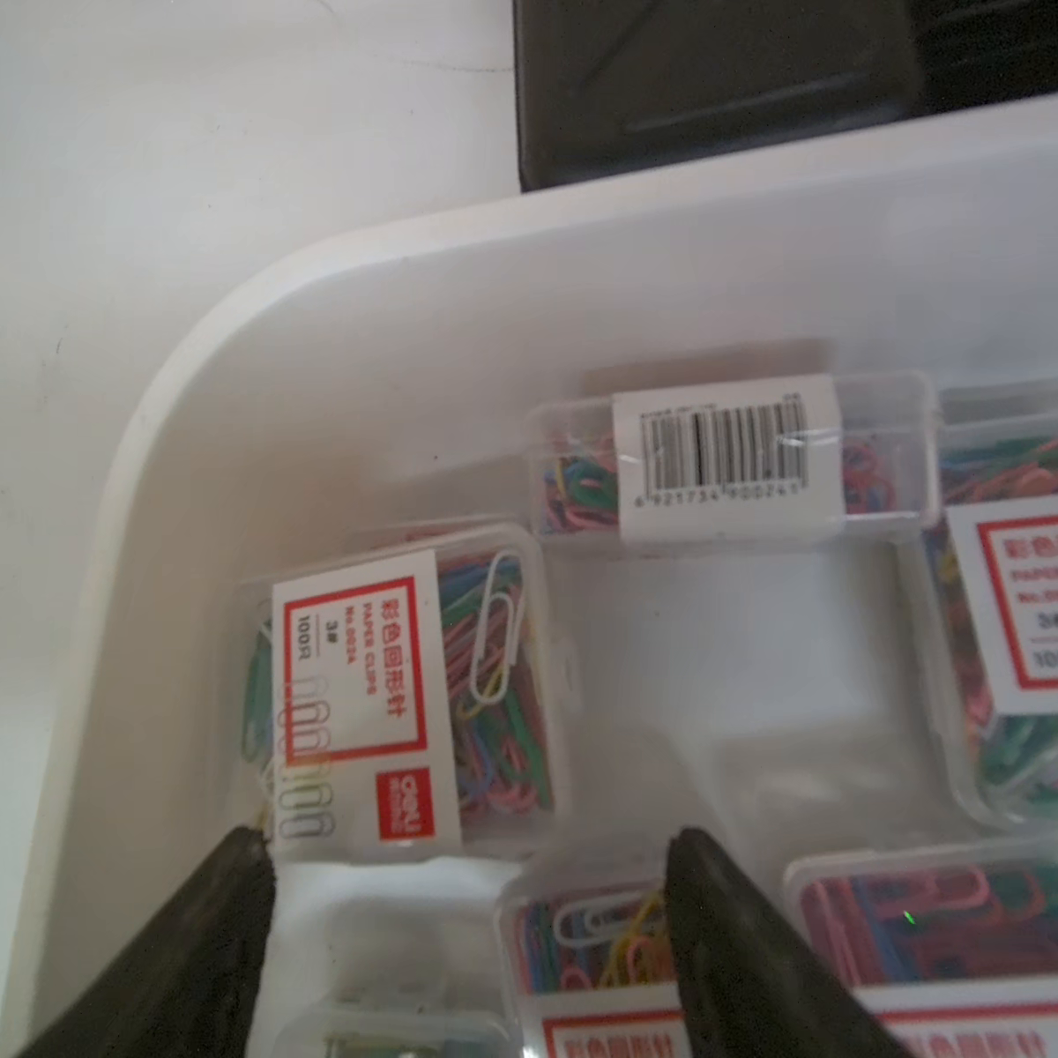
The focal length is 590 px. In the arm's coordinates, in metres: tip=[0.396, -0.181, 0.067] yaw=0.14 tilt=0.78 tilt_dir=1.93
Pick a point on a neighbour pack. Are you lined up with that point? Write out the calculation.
Neighbour pack: pixel (589, 935)
Where the gripper would land if lowered vertically: (472, 860)
Error right in the picture ≈ 0.017 m
Error up in the picture ≈ -0.017 m
Picture right, in the arm's axes = (cos(yaw), sin(yaw)) = (cos(0.14), sin(0.14)) = (0.990, 0.140)
Picture up, in the arm's axes = (-sin(yaw), cos(yaw)) = (-0.140, 0.990)
Move = error right · picture right + error up · picture up = 0.017 · (0.990, 0.140) + (-0.017) · (-0.140, 0.990) = (0.019, -0.014) m
Target = tip + move = (0.396, -0.181) + (0.019, -0.014) = (0.415, -0.195) m
Distance to move = √(0.019² + (-0.014)²) = 0.024 m
Lined up (within 0.02 m)? 0.024 ≥ 0.02, so no
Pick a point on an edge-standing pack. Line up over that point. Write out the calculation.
Edge-standing pack: pixel (726, 459)
Where the gripper would land if lowered vertically: (472, 860)
Error right in the picture ≈ 0.045 m
Error up in the picture ≈ 0.060 m
Picture right, in the arm's axes = (cos(yaw), sin(yaw)) = (cos(0.14), sin(0.14)) = (0.990, 0.140)
Picture up, in the arm's axes = (-sin(yaw), cos(yaw)) = (-0.140, 0.990)
Move = error right · picture right + error up · picture up = 0.045 · (0.990, 0.140) + 0.060 · (-0.140, 0.990) = (0.036, 0.066) m
Target = tip + move = (0.396, -0.181) + (0.036, 0.066) = (0.432, -0.115) m
Distance to move = √(0.036² + 0.066²) = 0.075 m
Already lined up (within 0.02 m)? 0.075 ≥ 0.02, so no
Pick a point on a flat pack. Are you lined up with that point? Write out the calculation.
Flat pack: pixel (403, 697)
Where the gripper would land if lowered vertically: (472, 860)
Error right in the picture ≈ -0.013 m
Error up in the picture ≈ 0.024 m
Picture right, in the arm's axes = (cos(yaw), sin(yaw)) = (cos(0.14), sin(0.14)) = (0.990, 0.140)
Picture up, in the arm's axes = (-sin(yaw), cos(yaw)) = (-0.140, 0.990)
Move = error right · picture right + error up · picture up = -0.013 · (0.990, 0.140) + 0.024 · (-0.140, 0.990) = (-0.016, 0.022) m
Target = tip + move = (0.396, -0.181) + (-0.016, 0.022) = (0.380, -0.159) m
Distance to move = √((-0.016)² + 0.022²) = 0.027 m
Lined up (within 0.02 m)? 0.027 ≥ 0.02, so no
